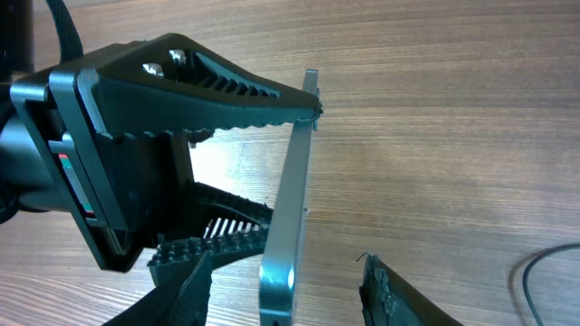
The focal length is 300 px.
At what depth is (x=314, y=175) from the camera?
0.391 meters

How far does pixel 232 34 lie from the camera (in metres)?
0.479

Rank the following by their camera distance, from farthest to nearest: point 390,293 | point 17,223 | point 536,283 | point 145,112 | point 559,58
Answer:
point 17,223 > point 559,58 > point 536,283 > point 145,112 > point 390,293

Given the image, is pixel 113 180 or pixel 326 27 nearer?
pixel 113 180

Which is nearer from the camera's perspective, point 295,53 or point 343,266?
point 343,266

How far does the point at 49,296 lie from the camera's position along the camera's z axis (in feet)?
1.430

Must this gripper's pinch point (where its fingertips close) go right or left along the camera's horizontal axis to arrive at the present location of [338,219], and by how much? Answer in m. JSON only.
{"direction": "right", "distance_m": 0.065}

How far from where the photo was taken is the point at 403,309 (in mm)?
64

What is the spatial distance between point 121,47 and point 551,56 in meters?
0.471

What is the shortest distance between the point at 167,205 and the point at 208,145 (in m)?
0.279

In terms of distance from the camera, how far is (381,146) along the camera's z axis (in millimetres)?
381

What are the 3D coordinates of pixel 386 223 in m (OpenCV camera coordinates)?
(0.121, 0.074, 0.356)

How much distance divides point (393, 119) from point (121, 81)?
0.352 meters

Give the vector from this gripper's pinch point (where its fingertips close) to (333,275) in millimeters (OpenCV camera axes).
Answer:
(57, 102, 260)

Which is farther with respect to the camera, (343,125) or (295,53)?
(295,53)

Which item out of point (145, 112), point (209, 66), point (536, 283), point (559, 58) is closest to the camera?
point (145, 112)

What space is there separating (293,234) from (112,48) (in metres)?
0.103

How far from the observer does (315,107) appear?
11.8cm

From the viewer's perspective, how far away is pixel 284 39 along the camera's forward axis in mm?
455

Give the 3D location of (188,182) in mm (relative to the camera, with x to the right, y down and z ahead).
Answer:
(-62, 13, 186)

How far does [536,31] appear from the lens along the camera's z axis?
0.372 metres

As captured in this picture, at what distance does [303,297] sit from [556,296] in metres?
0.267

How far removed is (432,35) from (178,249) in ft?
1.382

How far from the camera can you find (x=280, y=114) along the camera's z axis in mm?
114

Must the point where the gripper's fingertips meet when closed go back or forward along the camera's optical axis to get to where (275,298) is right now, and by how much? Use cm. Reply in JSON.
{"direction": "back", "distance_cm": 3.6}

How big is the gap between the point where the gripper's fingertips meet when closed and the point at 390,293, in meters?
0.035

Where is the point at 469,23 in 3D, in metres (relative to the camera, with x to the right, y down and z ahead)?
(0.248, -0.188, 0.394)
